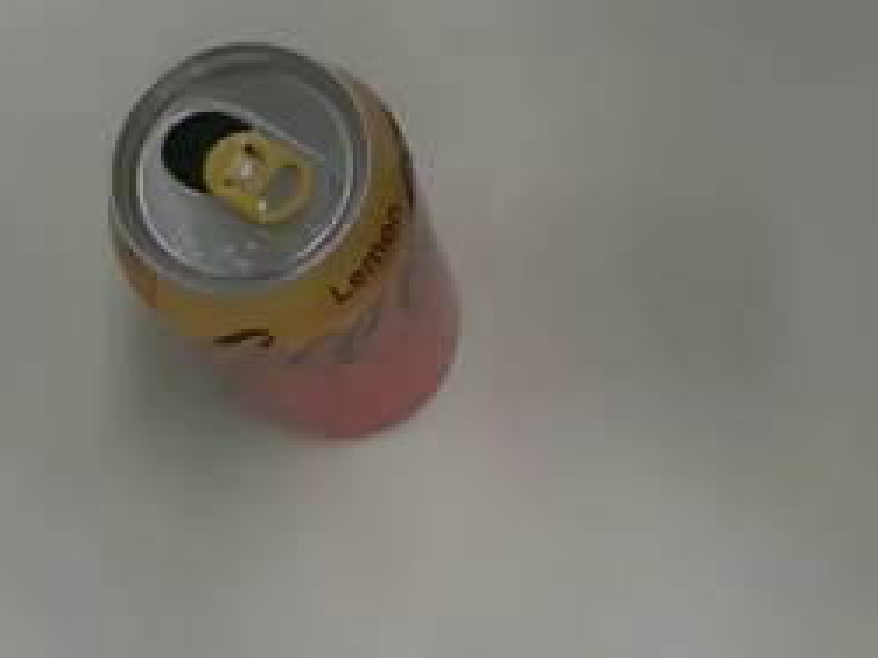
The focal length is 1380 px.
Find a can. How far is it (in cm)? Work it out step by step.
Pixel: (299, 232)
Edge pixels: (139, 293), (420, 196)
Size in pixels = sqrt((420 - 139)**2 + (293 - 196)**2) = 297 px
Actual size ~ 6.1 cm
Depth = focal length * actual size / size in pixels = 1380 * 6.1 / 297 = 28.3 cm
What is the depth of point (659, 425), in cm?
37.9
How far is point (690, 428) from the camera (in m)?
0.378
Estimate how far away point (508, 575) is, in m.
0.373
